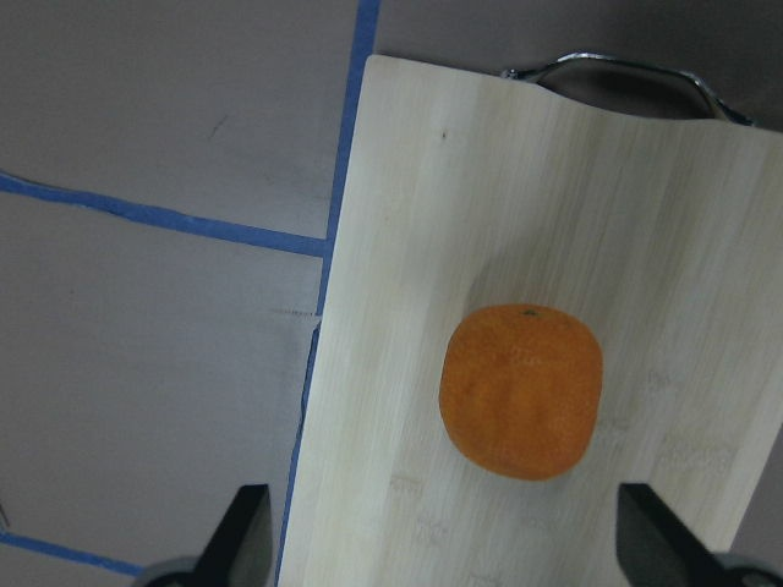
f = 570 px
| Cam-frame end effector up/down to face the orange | Up |
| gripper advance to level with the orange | 2.8 in |
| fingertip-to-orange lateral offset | 1.5 in to the right |
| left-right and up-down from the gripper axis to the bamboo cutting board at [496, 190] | 1.4 in to the right, 3.7 in up |
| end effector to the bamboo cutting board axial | 5.0 in |
